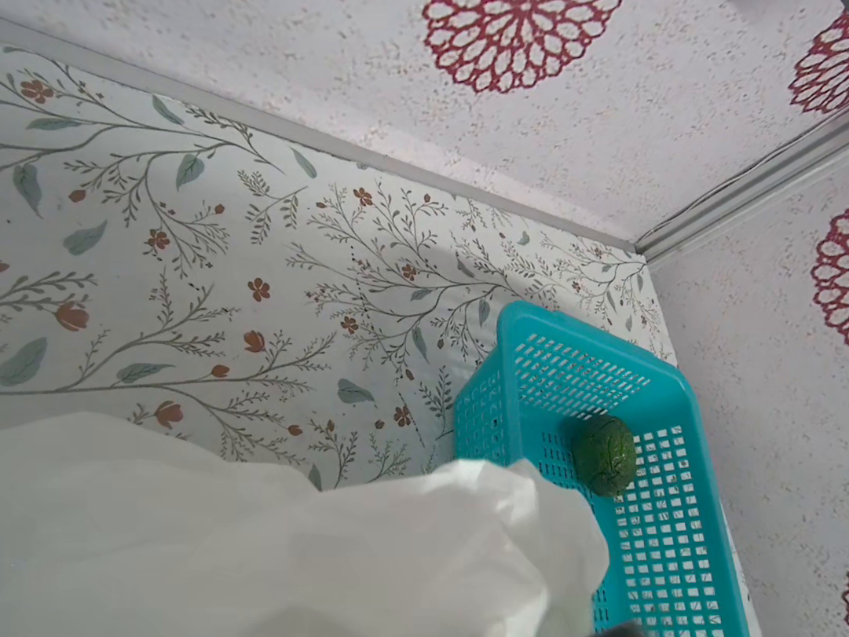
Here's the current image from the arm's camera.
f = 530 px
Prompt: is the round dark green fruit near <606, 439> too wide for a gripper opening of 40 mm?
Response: Yes

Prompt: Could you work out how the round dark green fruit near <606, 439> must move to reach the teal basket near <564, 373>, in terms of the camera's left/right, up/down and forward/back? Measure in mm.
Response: Left: 55 mm; up: 62 mm; back: 58 mm

